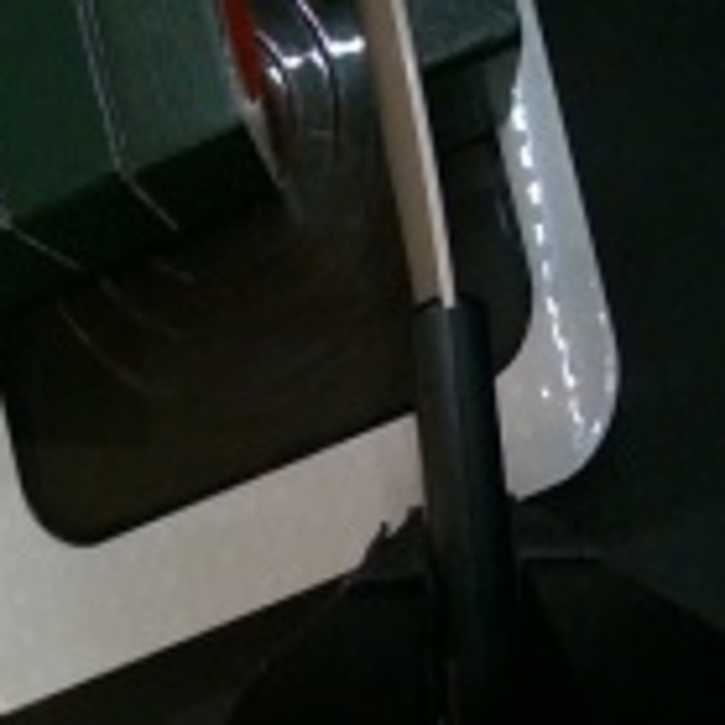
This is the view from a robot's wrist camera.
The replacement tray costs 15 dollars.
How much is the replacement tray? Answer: 15 dollars
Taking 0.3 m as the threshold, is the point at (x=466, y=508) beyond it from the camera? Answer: no
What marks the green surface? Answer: Thin, pale lines run across it.
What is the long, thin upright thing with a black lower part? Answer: It's a narrow beige strip set into a black sleeve or handle, though its exact purpose is unclear.
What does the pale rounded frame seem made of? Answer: It looks like smooth, glossy plastic or coated metal.
